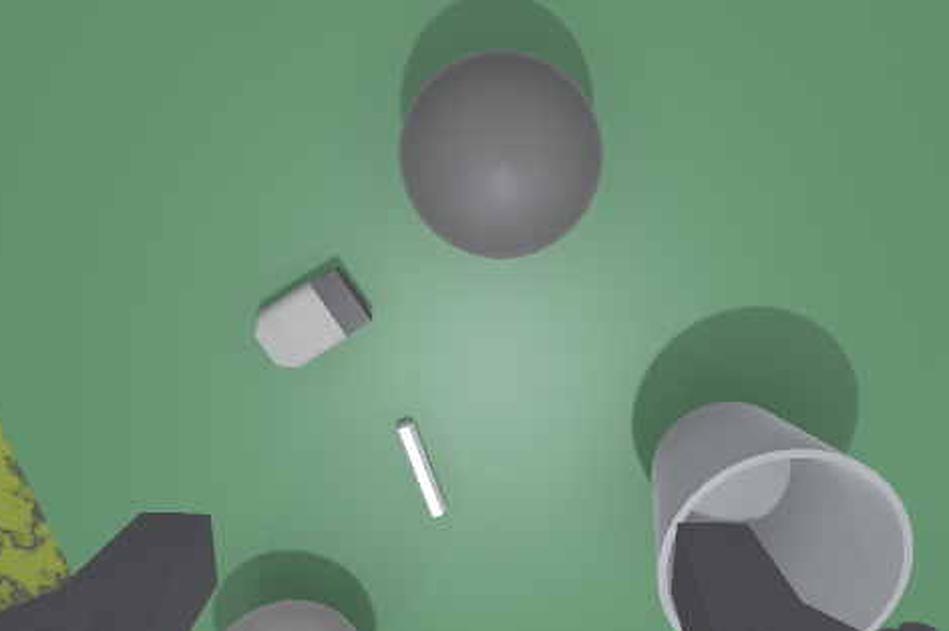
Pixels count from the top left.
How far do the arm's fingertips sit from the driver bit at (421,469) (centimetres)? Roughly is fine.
About 22 cm
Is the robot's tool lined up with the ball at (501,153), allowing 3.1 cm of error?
No
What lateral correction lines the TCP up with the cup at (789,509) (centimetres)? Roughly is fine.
12 cm to the right
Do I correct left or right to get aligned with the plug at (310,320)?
Left
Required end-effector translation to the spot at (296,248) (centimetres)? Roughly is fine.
7 cm to the left, 0 cm up, 21 cm forward
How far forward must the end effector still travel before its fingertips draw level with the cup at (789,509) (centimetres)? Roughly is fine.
About 20 cm
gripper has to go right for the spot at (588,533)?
Yes
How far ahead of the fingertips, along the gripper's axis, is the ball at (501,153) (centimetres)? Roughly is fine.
About 15 cm
